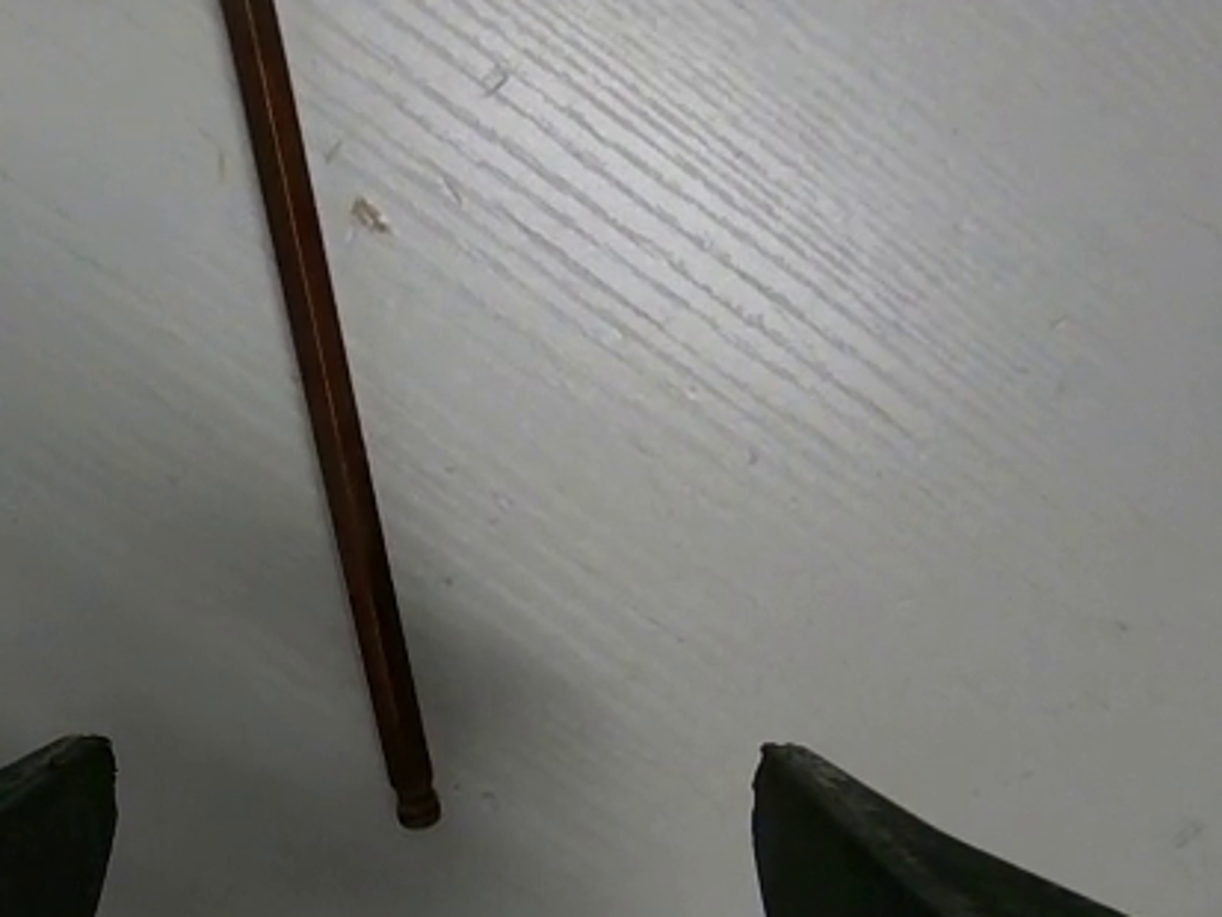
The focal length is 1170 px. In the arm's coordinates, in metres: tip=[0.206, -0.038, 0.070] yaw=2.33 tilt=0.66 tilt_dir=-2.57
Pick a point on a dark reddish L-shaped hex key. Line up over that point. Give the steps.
Dark reddish L-shaped hex key: at (303, 241)
Spot straight below the gripper: (397, 656)
Error right in the picture ≈ -0.014 m
Error up in the picture ≈ 0.070 m
Picture right, in the arm's axes = (cos(yaw), sin(yaw)) = (cos(2.33), sin(2.33)) = (-0.688, 0.725)
Picture up, in the arm's axes = (-sin(yaw), cos(yaw)) = (-0.725, -0.688)
Move = error right × picture right + error up × picture up = -0.014 × (-0.688, 0.725) + 0.070 × (-0.725, -0.688) = (-0.041, -0.058) m
New position = tip + move = (0.206, -0.038) + (-0.041, -0.058) = (0.165, -0.096) m
Distance to move = √((-0.041)² + (-0.058)²) = 0.071 m
Lined up to begin with (within 0.02 m)? 0.071 ≥ 0.02, so no
